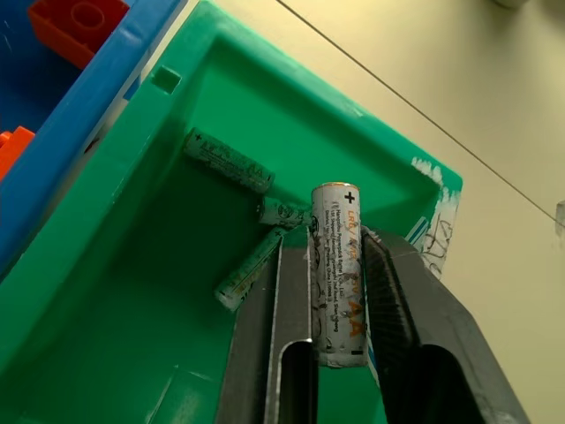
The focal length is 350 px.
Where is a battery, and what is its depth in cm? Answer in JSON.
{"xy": [336, 275], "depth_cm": 8.7}
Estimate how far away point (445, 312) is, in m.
0.062
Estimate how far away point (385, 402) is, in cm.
6.9
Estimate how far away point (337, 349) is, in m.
0.082
